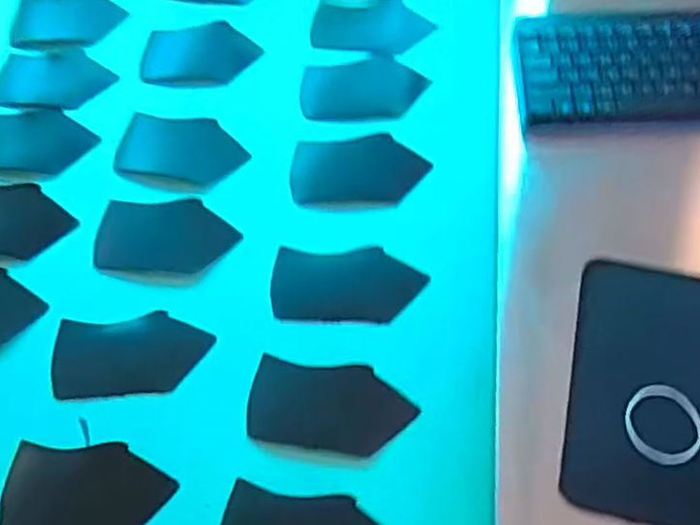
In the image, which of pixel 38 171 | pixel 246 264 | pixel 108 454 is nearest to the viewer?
pixel 108 454

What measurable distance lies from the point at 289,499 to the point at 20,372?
263 millimetres

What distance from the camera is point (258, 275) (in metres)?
0.64

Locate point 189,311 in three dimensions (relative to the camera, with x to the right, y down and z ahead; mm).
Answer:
(-144, 44, 631)

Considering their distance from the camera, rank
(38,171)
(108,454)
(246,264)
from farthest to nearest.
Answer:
(38,171), (246,264), (108,454)

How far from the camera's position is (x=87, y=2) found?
2.727ft

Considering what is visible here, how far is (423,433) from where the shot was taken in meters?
0.57

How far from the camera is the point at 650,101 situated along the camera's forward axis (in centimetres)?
67.1

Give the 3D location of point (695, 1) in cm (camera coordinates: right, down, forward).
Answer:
(43.8, -33.1, 90.2)

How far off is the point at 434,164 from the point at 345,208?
9.8cm

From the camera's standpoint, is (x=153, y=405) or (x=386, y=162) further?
(x=386, y=162)

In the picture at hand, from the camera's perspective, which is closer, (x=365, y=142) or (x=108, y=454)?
(x=108, y=454)

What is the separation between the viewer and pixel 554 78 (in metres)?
0.68

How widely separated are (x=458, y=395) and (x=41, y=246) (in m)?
0.41

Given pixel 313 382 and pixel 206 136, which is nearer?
pixel 313 382

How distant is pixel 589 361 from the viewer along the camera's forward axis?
0.56 metres

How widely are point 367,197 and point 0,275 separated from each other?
0.35 meters

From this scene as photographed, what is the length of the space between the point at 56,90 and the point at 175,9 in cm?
17.1

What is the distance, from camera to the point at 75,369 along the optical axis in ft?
2.01

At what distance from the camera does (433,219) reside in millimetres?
663

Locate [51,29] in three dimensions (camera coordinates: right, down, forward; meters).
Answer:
(-0.346, -0.269, 0.814)

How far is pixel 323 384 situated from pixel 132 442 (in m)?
0.16

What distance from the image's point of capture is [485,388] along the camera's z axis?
56.7cm
